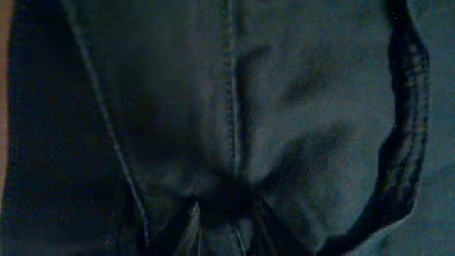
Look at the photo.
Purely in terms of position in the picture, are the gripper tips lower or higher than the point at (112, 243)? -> higher
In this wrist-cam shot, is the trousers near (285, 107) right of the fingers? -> yes
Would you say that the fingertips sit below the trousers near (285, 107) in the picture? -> yes
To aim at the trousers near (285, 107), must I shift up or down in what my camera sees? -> up
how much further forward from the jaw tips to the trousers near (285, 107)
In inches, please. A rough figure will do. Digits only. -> 1
